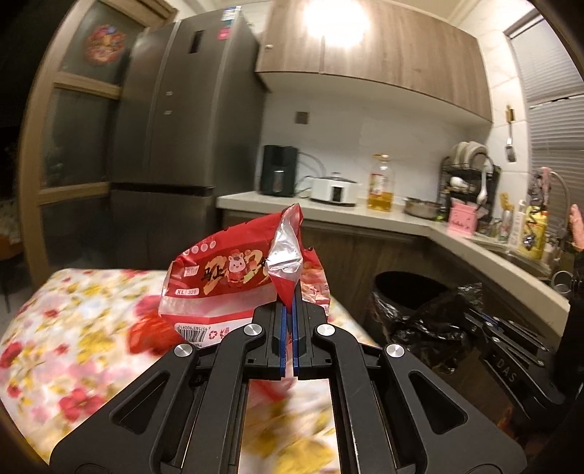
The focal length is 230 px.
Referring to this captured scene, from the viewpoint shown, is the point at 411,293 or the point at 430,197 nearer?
the point at 411,293

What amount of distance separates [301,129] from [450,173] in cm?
108.6

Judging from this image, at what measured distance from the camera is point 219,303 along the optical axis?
0.137 meters

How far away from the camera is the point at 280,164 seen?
1.239 m

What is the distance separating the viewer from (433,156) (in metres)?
1.295

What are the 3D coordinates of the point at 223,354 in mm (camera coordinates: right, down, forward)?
(-22, 41, 65)

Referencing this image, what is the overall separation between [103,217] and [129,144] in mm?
486

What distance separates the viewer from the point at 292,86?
121.5 centimetres

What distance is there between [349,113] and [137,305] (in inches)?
60.86

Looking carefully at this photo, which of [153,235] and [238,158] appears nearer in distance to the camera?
[153,235]

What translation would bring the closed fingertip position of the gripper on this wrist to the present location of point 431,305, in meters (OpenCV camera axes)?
(0.136, 0.035, 0.042)

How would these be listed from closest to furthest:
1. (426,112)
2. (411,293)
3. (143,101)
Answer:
(411,293)
(143,101)
(426,112)

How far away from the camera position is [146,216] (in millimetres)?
931

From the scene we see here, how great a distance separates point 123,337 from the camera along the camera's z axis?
254 millimetres

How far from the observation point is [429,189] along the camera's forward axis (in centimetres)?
135.7

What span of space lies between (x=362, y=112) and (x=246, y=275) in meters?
1.546

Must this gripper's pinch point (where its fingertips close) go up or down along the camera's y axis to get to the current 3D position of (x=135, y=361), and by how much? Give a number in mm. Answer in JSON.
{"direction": "down", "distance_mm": 153}

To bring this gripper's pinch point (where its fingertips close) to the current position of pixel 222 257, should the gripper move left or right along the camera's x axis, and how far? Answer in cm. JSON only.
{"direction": "left", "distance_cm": 4.7}

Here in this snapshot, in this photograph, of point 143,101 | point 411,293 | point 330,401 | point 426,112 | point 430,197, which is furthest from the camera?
point 430,197

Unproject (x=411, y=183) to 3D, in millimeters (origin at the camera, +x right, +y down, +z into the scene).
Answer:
(857, -345, 1370)

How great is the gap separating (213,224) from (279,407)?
866 mm

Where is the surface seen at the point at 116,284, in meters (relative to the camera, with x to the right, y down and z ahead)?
(-0.408, 0.124, 0.397)

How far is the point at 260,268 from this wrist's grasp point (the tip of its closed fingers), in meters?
0.023

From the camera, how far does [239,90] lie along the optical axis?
0.943 m

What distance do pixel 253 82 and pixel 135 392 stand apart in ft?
4.597

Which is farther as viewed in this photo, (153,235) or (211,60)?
(153,235)

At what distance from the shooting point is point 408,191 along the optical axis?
138.6cm
